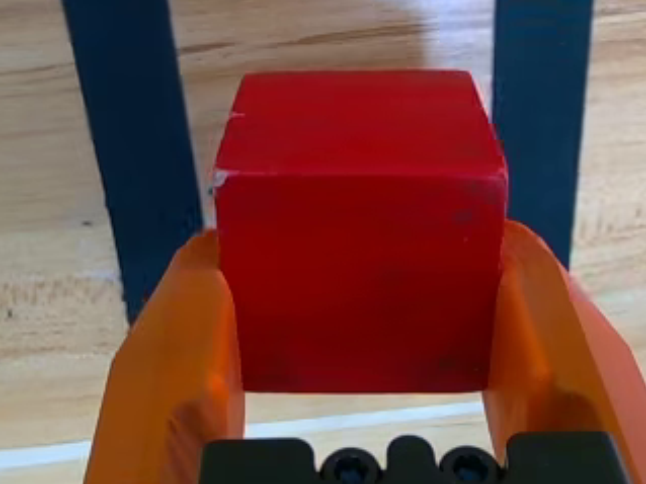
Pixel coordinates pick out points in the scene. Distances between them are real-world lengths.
[INFO] Euclidean the point at 11,225–the point at 25,29: 0.043m
[INFO] camera-to-point at 549,446 distance: 0.081m
[INFO] the point at 557,102 range from camera: 0.164m
[INFO] estimated depth of the point at 11,225: 0.168m
